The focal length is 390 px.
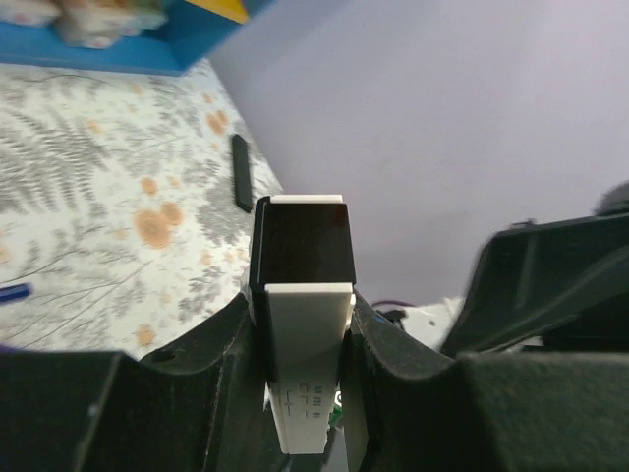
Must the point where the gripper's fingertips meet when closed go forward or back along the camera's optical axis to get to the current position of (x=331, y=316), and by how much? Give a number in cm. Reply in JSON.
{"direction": "back", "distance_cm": 6.3}

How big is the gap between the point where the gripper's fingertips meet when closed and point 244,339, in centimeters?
6.4

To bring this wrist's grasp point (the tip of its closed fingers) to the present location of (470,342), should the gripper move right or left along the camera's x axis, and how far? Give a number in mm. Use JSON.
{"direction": "right", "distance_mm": 66}

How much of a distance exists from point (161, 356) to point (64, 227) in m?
0.303

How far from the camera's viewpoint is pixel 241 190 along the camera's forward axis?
1.937 feet

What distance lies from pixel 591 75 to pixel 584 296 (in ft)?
2.103

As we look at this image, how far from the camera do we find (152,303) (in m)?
0.367

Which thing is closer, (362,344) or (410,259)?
(362,344)

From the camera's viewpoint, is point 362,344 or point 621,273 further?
point 621,273

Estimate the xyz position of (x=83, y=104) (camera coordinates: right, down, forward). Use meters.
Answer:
(-0.232, -0.140, 0.396)

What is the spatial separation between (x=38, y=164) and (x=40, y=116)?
0.054 meters

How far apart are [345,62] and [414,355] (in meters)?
0.711

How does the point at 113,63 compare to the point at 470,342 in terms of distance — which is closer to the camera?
the point at 470,342

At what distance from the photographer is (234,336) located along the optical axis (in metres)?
0.087

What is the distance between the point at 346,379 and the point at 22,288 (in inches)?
10.54

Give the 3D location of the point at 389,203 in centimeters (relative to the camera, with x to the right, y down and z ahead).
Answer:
(16.4, -7.2, 76.2)

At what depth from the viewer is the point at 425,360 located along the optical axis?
0.238 feet

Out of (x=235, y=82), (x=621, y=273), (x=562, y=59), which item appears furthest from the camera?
(x=235, y=82)

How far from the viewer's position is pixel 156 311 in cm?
36.7

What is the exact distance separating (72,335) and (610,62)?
80.1 cm

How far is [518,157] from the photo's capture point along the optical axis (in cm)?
67.6

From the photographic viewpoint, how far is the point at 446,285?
790mm

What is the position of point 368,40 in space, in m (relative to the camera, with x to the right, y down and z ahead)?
(0.108, -0.350, 0.674)

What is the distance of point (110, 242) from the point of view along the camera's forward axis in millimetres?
354

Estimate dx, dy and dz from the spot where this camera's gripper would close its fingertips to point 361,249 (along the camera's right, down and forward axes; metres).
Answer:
(0.115, 0.002, 0.661)

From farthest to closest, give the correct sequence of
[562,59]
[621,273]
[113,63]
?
[562,59], [113,63], [621,273]

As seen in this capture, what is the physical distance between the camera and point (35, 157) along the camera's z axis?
324 mm
